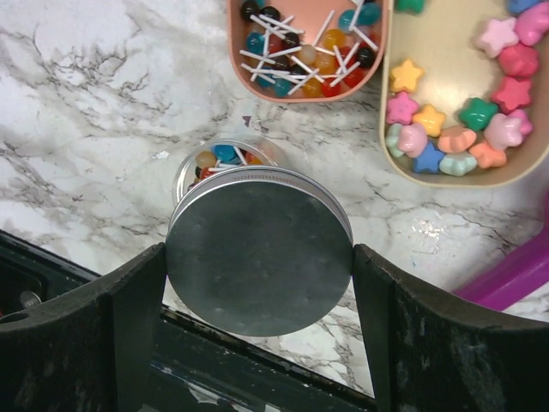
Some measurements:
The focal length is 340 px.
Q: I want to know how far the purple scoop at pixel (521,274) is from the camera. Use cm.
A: About 23.0 cm.
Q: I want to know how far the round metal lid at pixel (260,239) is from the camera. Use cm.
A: About 13.8 cm.
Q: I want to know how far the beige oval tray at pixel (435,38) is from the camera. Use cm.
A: About 23.0 cm.
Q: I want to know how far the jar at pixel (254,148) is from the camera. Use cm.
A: About 24.4 cm.
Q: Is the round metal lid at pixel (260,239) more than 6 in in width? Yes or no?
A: No.
